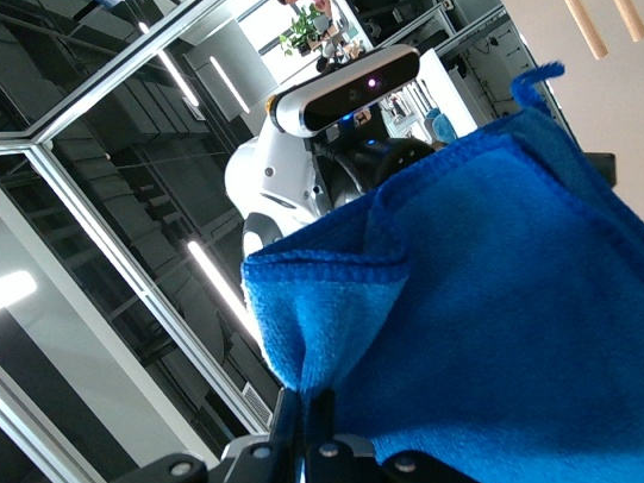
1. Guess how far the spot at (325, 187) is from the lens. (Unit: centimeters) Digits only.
29.2
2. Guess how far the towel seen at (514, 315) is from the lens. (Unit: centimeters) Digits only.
14.1
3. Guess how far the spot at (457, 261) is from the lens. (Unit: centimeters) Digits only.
14.9
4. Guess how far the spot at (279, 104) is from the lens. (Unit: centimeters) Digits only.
28.2
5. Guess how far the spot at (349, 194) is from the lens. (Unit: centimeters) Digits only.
28.1
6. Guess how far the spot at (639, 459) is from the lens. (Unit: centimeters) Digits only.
12.3
